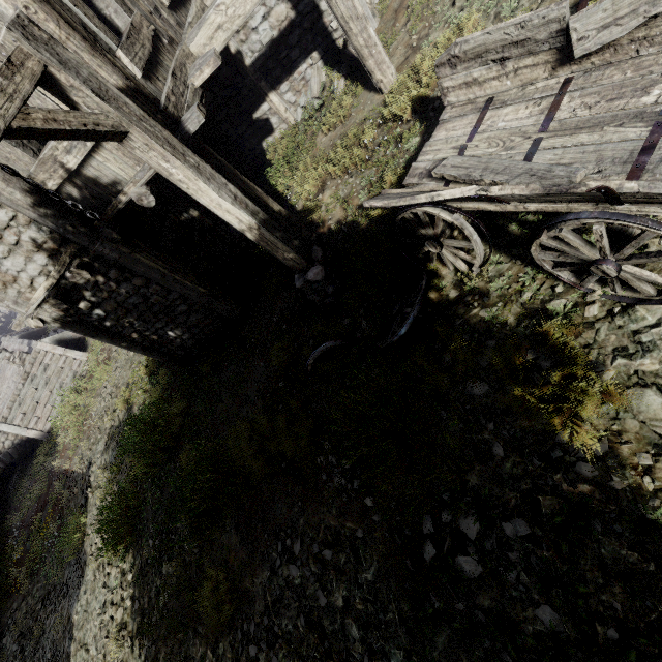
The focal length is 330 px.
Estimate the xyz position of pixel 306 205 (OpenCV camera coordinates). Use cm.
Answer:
(-51, -265, 699)

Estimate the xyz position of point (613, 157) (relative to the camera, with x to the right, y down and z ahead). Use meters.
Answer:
(2.34, -1.43, 2.74)

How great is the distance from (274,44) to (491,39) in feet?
19.4

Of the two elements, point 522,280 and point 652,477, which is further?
point 522,280

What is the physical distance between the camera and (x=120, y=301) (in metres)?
6.71

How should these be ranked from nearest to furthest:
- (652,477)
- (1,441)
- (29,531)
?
(652,477) → (29,531) → (1,441)

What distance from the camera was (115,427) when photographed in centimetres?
1101

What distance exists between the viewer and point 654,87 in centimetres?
271

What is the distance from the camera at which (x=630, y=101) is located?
280cm

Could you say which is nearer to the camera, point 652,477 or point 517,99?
point 652,477

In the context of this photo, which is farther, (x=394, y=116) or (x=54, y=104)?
(x=394, y=116)

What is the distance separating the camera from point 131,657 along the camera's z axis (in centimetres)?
620

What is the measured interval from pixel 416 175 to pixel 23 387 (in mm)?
18747

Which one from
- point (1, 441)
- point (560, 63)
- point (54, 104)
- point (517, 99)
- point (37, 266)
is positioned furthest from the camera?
point (1, 441)

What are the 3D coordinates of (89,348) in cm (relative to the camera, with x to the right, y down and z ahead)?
(-1132, 80, 1552)

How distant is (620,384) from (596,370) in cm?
20

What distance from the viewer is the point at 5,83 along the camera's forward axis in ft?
7.72

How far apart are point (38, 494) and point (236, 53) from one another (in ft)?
54.2

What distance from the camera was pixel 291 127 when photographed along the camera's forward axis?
333 inches

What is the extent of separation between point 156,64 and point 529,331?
6.11m

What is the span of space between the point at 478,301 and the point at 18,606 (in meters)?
16.8

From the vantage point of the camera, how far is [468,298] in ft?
13.4

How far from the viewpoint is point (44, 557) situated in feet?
35.4
